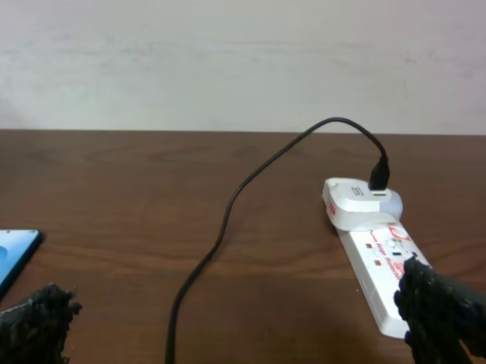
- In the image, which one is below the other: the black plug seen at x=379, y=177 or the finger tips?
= the finger tips
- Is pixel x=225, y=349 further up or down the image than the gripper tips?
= down
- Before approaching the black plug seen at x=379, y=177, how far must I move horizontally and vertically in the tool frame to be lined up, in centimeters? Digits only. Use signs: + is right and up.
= +15.9, -6.3
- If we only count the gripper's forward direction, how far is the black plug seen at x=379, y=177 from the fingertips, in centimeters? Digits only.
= 23.6
